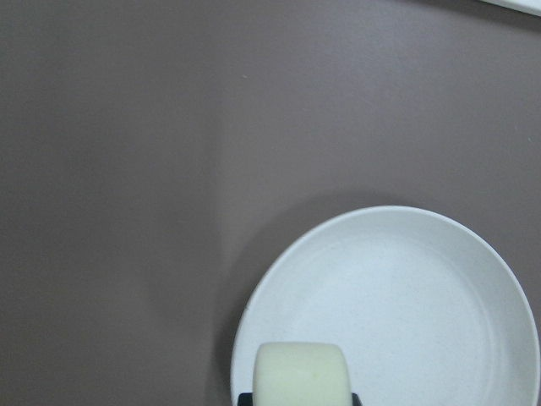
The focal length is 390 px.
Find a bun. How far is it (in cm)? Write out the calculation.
Position in the image: (303, 371)
Opposite edges: (254, 373), (347, 373)
Apparent span = 347 − 254 = 93 px
Real span ≈ 3.3 cm
Distance from the camera = focal length × real span / apparent span = 390 × 3.3 / 93 = 13.8 cm
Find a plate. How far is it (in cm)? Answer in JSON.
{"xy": [407, 296], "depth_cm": 26.8}
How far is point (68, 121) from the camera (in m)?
0.254
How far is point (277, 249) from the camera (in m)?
0.263
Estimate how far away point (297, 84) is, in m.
0.278
